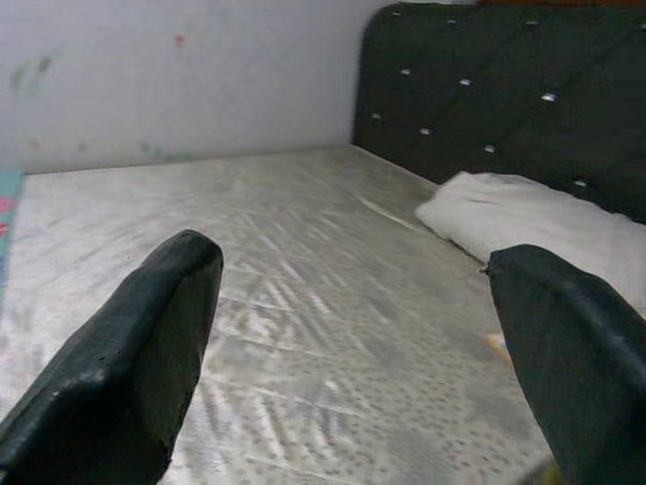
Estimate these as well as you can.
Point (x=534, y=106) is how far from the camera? 111.7 cm.
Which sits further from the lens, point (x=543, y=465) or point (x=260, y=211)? Point (x=260, y=211).
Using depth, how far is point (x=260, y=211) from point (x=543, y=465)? 83.9 cm.
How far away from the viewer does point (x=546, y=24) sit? 105.9 cm.
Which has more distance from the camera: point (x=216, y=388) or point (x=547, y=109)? Point (x=547, y=109).
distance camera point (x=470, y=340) 73.3 cm.
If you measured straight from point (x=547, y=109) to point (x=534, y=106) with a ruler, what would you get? 3.7 cm.
